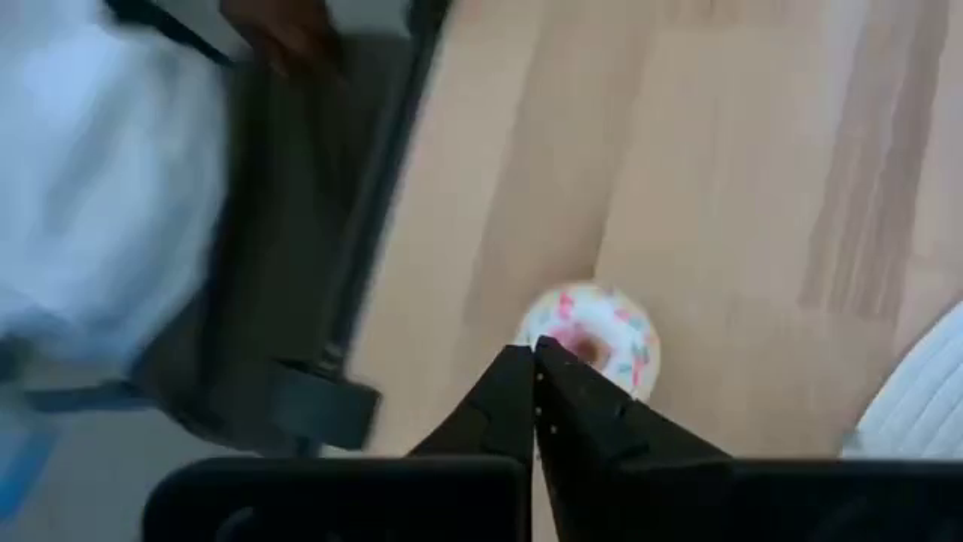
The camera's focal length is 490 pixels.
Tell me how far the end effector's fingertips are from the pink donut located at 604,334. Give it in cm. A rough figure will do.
4
